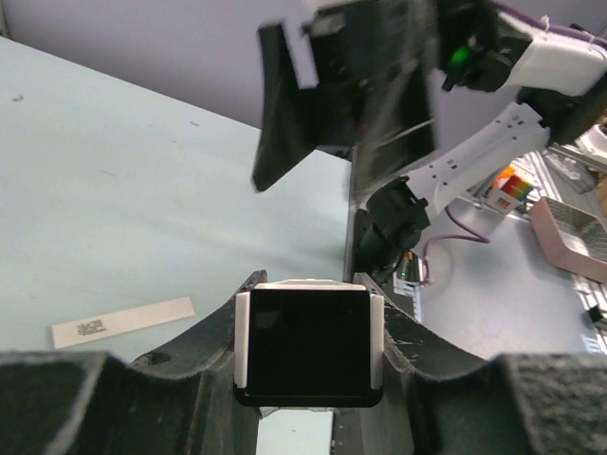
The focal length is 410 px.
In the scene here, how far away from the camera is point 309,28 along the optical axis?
295 mm

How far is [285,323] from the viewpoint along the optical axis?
8.8 cm

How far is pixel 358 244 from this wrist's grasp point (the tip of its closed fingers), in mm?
520

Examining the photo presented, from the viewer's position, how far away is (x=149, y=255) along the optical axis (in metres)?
0.552

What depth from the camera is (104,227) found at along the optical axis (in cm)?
55.9

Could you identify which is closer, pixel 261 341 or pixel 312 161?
pixel 261 341

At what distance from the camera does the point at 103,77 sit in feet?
2.539

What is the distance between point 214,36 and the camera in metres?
0.764

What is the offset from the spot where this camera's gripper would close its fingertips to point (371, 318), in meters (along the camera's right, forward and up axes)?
(0.011, -0.061, -0.001)

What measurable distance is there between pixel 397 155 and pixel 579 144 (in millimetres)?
1321

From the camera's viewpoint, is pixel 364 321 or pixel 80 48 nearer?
pixel 364 321

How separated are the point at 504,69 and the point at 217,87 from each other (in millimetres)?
615

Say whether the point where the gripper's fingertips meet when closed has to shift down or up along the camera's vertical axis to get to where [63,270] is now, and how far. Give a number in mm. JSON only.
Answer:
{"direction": "down", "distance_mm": 33}

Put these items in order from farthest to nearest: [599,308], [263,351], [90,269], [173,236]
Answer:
[599,308] → [173,236] → [90,269] → [263,351]

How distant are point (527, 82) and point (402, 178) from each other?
206mm

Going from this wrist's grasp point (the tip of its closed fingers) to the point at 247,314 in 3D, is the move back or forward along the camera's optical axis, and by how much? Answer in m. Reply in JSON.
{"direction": "back", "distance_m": 0.062}

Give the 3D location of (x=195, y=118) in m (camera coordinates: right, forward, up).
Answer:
(-0.203, 0.777, 0.205)

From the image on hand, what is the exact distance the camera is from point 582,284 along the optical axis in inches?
32.46

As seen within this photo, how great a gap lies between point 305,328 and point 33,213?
573 millimetres

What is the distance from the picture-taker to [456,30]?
33.8 cm

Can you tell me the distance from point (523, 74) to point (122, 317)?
0.512 meters

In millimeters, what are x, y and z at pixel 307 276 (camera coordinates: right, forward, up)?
(7, 613, -73)

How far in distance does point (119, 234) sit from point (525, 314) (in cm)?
67.7

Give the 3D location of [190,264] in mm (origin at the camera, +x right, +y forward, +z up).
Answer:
(-154, 562, -51)

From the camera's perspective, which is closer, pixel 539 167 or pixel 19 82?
pixel 19 82

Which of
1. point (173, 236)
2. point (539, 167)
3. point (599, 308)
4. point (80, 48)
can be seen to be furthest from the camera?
point (539, 167)

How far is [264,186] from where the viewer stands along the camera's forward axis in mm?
293
